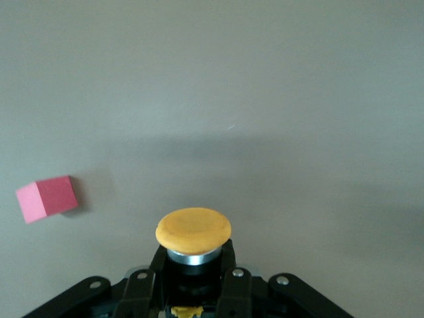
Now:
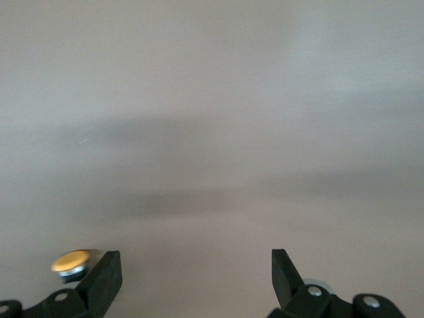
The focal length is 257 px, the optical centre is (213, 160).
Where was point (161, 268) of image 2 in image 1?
[289, 266]
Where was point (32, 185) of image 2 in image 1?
[179, 162]
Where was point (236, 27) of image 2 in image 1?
out of view
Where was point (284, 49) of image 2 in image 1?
out of view
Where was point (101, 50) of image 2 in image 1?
[262, 37]
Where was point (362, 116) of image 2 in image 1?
out of view
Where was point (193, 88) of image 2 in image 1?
[358, 74]
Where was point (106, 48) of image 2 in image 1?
[267, 35]
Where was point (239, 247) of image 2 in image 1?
[390, 262]
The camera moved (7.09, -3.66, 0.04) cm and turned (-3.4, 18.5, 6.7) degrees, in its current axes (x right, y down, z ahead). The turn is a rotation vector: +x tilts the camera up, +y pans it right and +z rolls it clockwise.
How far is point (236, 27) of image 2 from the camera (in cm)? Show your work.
Match in image 1: out of view, so can't triangulate
Depth by eye ≈ 27.6 cm
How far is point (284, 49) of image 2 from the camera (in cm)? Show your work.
Match in image 1: out of view, so can't triangulate
Depth by eye ≈ 27.7 cm
